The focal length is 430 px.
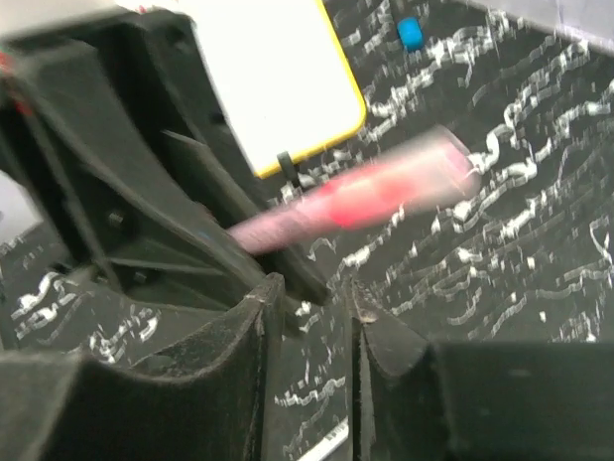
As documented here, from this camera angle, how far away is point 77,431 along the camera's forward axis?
0.140 feet

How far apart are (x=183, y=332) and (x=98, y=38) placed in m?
0.11

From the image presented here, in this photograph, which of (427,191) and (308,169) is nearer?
(427,191)

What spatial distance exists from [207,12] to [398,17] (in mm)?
285

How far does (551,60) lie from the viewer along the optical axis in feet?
1.52

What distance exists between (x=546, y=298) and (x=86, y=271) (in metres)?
0.33

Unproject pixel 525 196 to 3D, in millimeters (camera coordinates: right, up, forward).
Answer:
(206, 32, 392)

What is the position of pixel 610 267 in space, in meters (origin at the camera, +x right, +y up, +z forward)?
(0.249, -0.031, 0.335)

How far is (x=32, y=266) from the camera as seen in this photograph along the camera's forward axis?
0.57m

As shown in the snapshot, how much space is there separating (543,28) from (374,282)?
0.38 metres

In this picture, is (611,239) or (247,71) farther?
(247,71)

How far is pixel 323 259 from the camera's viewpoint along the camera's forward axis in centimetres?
43.0

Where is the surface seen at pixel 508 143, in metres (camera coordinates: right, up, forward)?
(0.207, 0.089, 0.428)

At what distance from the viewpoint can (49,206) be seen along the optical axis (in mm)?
162

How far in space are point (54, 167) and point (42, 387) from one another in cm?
12.6

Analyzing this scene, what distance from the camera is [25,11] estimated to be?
0.459 feet

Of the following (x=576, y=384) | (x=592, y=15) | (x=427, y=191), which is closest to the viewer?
(x=576, y=384)

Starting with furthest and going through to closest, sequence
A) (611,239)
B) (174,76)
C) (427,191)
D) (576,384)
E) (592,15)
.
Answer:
(592,15)
(611,239)
(174,76)
(427,191)
(576,384)

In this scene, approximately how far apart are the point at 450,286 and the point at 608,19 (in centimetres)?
33.8

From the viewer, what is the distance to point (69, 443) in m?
0.04

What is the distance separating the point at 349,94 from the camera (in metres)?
0.46

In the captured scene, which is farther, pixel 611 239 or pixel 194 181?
pixel 611 239

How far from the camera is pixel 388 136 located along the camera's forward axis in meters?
0.48
